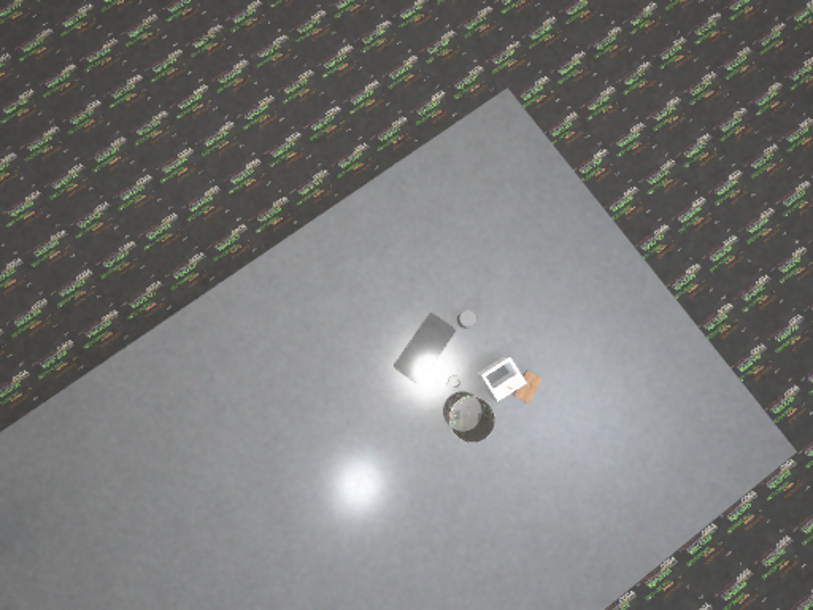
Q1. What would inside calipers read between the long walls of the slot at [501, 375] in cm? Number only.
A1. 3

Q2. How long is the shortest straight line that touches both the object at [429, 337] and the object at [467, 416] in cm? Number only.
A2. 7

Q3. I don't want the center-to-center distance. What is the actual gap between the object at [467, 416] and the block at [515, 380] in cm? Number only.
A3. 3

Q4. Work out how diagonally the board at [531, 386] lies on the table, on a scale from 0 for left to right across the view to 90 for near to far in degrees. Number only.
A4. 60

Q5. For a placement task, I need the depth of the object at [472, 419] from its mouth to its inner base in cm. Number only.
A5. 14

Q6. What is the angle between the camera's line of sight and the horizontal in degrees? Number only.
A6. 83

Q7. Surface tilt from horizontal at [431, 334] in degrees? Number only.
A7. 0

